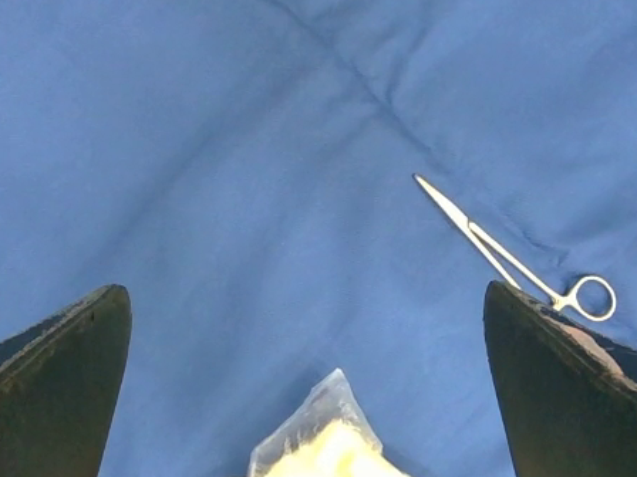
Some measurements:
Let me know the depth of the spot at pixel (543,420).
0.111 meters.
I want to know how far the spot at pixel (423,154) is from the camera.
0.314 meters.
Based on this photo, what's the distance between the spot at pixel (34,384) and the spot at pixel (543,420)?
0.087 meters.
For the spot at pixel (293,422) and the spot at pixel (34,384), which is farther from the camera?
The spot at pixel (293,422).
So how far away from us is the spot at pixel (127,6) in this picture?
0.293 meters.
